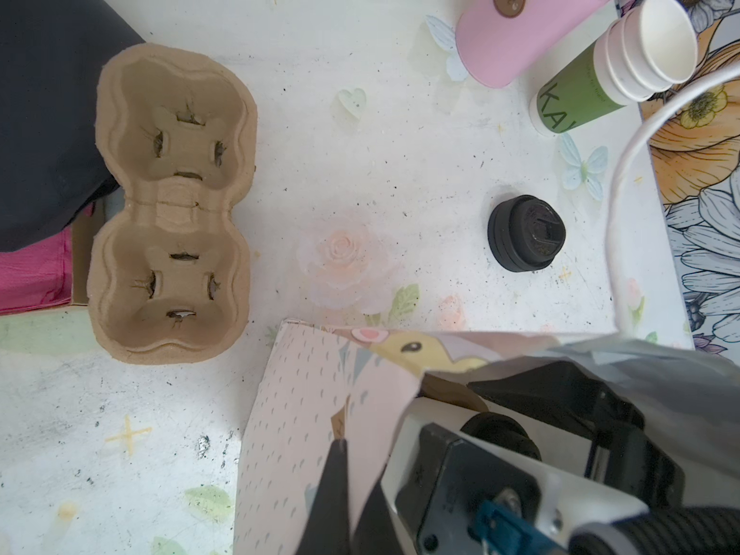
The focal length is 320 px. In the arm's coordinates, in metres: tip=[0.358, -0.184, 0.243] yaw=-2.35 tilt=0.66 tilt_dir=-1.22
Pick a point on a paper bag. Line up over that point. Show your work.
Paper bag: pixel (300, 420)
Where the gripper would land: (321, 427)
Offset right in the image ~ -0.004 m
Offset up in the image ~ -0.005 m, ignoring height (the point only appears above the landing spot because of the viewpoint)
Image right, in the arm's axes = (cos(yaw), sin(yaw)) = (cos(-2.35), sin(-2.35)) = (-0.703, -0.711)
Image up, in the arm's axes = (-sin(yaw), cos(yaw)) = (0.711, -0.703)
Move = offset right * image right + offset up * image up = -0.004 * (-0.703, -0.711) + (-0.005) * (0.711, -0.703) = (-0.001, 0.006) m
Goal = tip + move = (0.358, -0.184) + (-0.001, 0.006) = (0.357, -0.178) m
Length of the move = sqrt((-0.001)**2 + 0.006**2) = 0.006 m
Lined up before the move (within 0.02 m)? 0.006 < 0.02, so yes
